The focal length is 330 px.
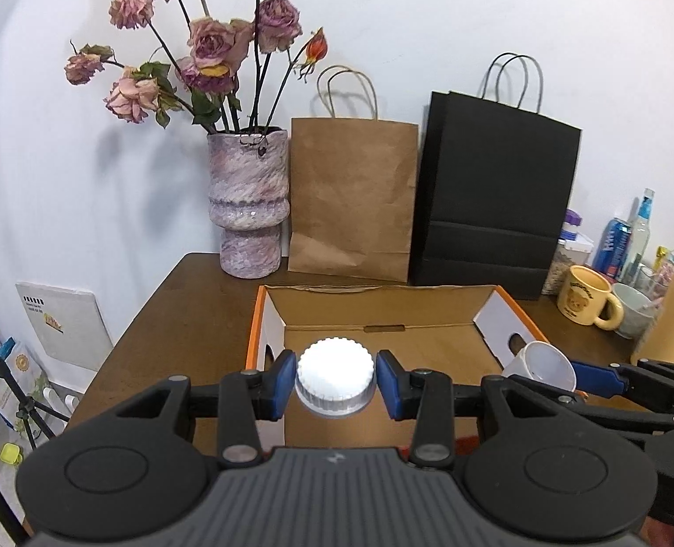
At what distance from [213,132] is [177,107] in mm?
71

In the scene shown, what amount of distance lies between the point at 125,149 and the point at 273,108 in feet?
1.080

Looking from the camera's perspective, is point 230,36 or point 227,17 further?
point 227,17

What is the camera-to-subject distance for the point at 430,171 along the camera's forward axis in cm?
48.2

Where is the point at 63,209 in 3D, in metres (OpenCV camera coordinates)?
(-0.676, -0.160, 0.592)

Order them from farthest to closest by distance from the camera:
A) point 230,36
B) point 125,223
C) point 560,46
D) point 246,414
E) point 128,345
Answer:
point 125,223
point 560,46
point 128,345
point 230,36
point 246,414

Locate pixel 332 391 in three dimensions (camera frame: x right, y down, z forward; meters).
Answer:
(-0.002, 0.051, 0.137)

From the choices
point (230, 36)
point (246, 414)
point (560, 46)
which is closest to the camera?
point (246, 414)

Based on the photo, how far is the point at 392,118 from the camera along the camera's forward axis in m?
0.514

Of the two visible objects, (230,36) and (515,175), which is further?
(515,175)

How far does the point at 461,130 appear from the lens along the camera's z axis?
42.1 cm

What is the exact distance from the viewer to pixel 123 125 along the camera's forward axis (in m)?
0.510

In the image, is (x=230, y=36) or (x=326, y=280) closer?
(x=230, y=36)

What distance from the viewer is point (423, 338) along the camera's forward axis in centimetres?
43.4

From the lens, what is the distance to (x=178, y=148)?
541mm

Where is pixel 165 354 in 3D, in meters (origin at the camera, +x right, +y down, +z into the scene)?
(-0.219, 0.103, 0.370)

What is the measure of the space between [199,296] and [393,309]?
11.76 inches

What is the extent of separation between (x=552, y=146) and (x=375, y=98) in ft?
0.999

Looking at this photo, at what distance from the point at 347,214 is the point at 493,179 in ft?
0.794

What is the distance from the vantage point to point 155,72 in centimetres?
36.3

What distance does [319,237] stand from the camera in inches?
21.94

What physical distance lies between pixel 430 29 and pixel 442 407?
1.918 feet

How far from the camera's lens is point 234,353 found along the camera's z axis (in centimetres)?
38.8
